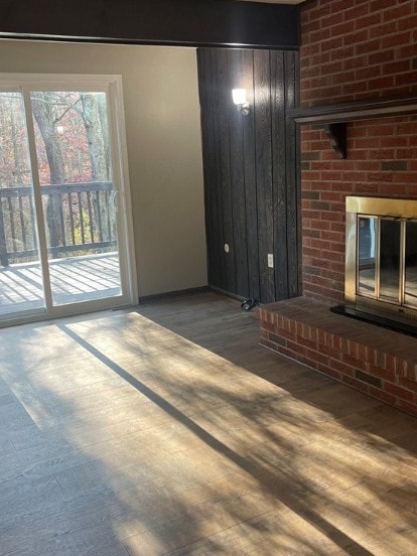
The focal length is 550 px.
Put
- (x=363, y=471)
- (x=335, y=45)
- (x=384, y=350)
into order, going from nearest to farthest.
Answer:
(x=363, y=471) < (x=384, y=350) < (x=335, y=45)

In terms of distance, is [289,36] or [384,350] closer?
[384,350]

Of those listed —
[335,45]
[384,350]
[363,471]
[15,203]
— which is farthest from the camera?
[15,203]

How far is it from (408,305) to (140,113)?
294 cm

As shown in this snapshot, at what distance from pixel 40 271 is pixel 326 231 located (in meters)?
2.50

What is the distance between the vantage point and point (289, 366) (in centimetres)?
353

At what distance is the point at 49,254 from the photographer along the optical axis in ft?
15.6

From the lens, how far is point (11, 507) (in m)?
2.27

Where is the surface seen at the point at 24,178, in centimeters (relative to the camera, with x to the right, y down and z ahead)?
(-153, -83, 456)

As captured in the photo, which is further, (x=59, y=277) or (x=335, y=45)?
(x=59, y=277)

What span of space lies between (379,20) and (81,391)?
2.75 metres

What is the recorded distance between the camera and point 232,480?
7.75ft

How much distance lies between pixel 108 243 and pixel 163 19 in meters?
2.35

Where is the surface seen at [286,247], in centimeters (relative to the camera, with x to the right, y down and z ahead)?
(60, -24, 420)

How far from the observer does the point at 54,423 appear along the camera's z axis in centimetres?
294

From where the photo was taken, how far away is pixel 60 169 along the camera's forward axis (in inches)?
183

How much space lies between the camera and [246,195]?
4629 millimetres

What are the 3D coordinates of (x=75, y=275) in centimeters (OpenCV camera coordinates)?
(-120, -2, 495)

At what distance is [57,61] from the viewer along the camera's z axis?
4459mm

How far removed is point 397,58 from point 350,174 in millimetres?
718

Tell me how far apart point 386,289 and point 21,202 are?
302 cm

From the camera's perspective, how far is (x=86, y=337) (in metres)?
4.27

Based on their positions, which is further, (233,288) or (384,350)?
(233,288)
